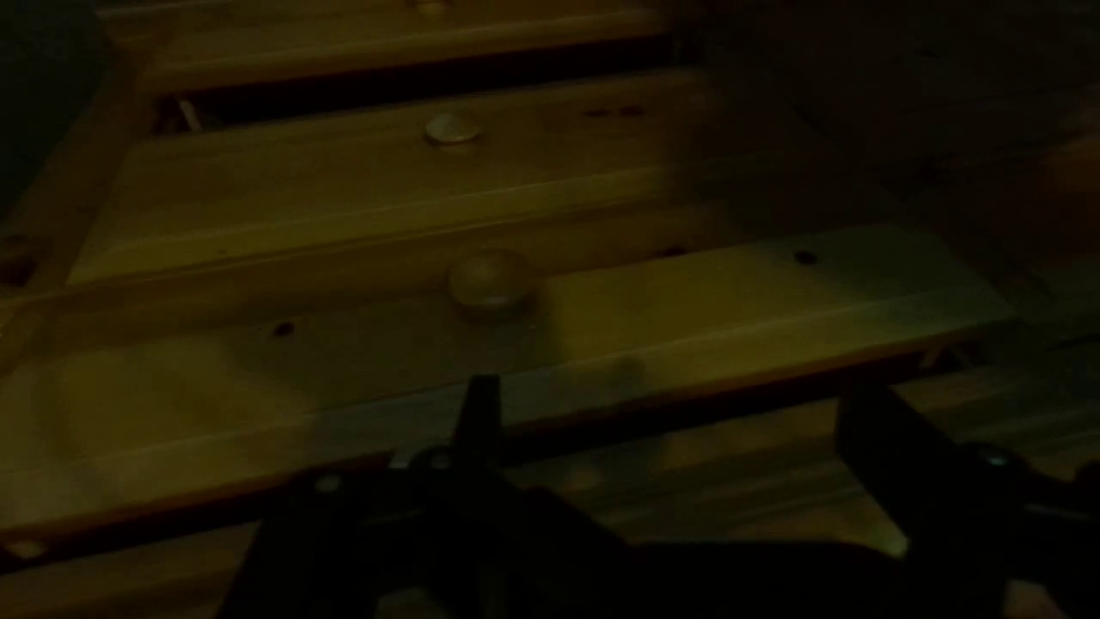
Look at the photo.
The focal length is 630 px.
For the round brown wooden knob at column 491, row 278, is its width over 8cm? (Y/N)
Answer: N
